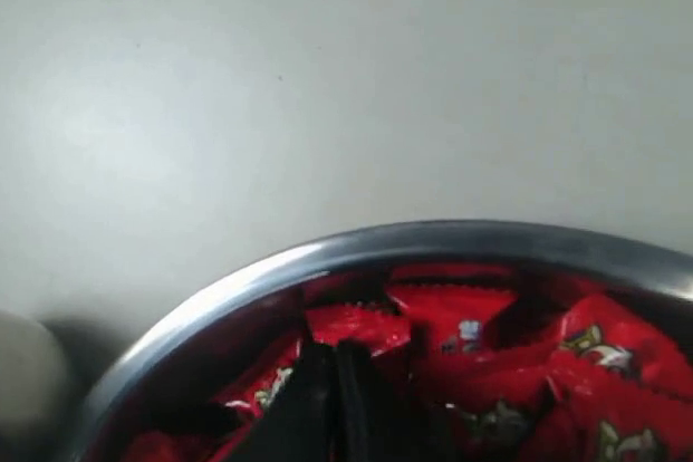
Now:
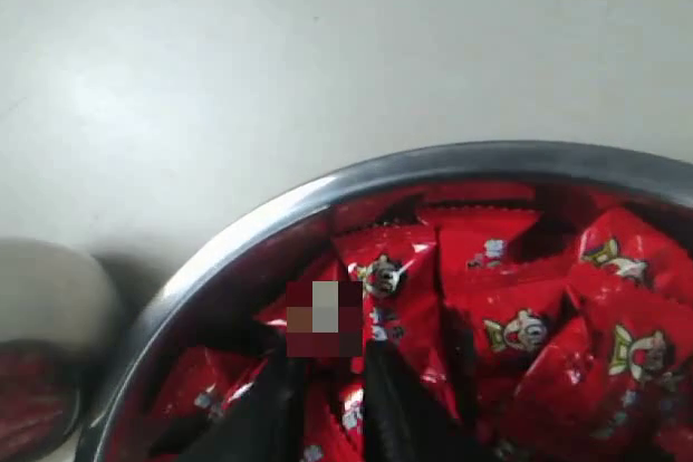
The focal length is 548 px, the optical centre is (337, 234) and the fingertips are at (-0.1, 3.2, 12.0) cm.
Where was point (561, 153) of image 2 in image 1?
[540, 237]
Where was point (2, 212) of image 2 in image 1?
out of view
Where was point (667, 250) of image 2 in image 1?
[654, 340]
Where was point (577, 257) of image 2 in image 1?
[558, 343]
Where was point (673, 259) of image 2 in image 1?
[660, 350]
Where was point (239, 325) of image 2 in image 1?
[195, 407]
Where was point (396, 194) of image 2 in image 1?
[369, 270]
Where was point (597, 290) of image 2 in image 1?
[580, 382]
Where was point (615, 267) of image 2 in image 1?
[598, 355]
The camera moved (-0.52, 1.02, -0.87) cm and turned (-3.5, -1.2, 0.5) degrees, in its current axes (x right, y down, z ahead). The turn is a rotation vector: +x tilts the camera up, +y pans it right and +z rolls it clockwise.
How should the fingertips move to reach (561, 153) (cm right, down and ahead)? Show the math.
Match in image 1: (540, 237)
Lens distortion: small
Without the rotation = (540, 237) rotated by (3.5, 1.2, -0.5) degrees = (553, 202)
Shift in y = 202 - 153 = 49 px
Pixels from centre = 202 - 234 = -32 px
Depth = (focal length · move down - pixels from centre · move ahead) / shift = (548 · 1.02 - (-32) · (-0.87)) / 49 = (558.96 - 27.84) / 49 = 531.12 / 49 = 10.8 cm
Right of the camera = (x - centre x) · depth / focal length = (561 - 337) · 10.8 / 548 = 4.4 cm
Down from the camera = (y - centre y) · depth / focal length = (153 - 234) · 10.8 / 548 = -1.6 cm
Offset = (right, down, depth) - fingertips = (4.4, -1.6, 10.8) - (-0.1, 3.2, 12.0) = (4.5, -4.8, -1.2) cm
Would the fingertips close on that exact spot? no
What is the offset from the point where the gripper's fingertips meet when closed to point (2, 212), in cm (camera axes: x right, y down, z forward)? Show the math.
Match in image 1: out of view, so can't triangulate
Estimated depth ≈ 21.2 cm
Right of the camera ≈ -12.8 cm
Down from the camera ≈ -0.8 cm
Offset = (right, down, depth) - fingertips = (-12.8, -0.8, 21.2) - (-0.1, 3.2, 12.0) = (-12.7, -4.0, 9.2) cm
Would the fingertips close on that exact spot? no
